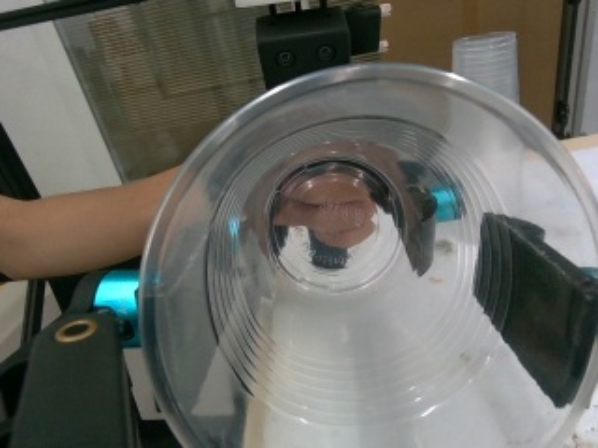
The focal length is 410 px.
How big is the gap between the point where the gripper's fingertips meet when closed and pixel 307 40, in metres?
0.125

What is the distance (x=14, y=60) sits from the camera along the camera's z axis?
6.371 feet

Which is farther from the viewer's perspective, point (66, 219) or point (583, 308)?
point (66, 219)

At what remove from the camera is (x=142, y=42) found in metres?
1.896

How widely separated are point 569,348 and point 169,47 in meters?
2.122

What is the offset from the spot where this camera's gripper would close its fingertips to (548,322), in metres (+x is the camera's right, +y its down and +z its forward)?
(0.033, 0.011, -0.040)

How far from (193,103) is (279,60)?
1973mm

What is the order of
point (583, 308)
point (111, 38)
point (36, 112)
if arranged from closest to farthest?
point (583, 308)
point (111, 38)
point (36, 112)

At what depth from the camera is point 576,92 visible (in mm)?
1644

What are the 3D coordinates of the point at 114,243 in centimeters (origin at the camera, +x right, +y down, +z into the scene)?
(-18.5, 2.0, 41.3)

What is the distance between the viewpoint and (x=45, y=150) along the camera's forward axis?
2.153 metres

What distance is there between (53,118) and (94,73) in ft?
1.115

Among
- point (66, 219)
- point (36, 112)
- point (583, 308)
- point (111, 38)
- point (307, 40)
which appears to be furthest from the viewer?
point (36, 112)

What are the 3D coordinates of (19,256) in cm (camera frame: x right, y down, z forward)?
(-27.7, 3.3, 41.0)

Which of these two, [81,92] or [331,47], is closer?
[331,47]

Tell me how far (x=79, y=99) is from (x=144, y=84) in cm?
35.1

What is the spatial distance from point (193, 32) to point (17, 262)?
1722mm

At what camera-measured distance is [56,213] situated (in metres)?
0.410

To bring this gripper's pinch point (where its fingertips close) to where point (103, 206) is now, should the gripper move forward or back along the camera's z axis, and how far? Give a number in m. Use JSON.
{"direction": "forward", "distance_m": 0.298}

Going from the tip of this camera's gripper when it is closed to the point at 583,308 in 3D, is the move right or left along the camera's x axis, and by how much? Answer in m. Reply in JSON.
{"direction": "right", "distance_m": 0.034}

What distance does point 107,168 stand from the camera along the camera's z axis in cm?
221.6

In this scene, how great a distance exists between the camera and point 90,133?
2127 mm

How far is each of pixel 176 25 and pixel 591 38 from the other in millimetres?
1732

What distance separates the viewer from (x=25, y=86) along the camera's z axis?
78.79 inches

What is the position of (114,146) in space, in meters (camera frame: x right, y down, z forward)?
(-0.964, -0.408, 2.156)

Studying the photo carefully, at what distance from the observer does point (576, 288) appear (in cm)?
6.6

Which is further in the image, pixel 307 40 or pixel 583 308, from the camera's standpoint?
pixel 307 40
